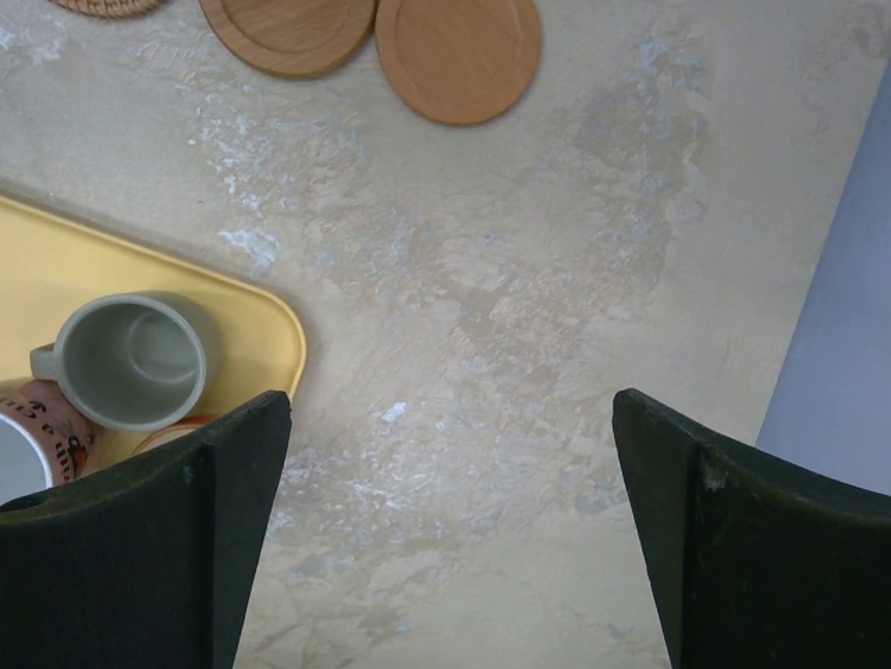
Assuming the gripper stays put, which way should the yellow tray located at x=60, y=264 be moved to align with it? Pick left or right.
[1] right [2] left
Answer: [1]
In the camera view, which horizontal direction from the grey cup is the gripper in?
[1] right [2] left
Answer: [1]
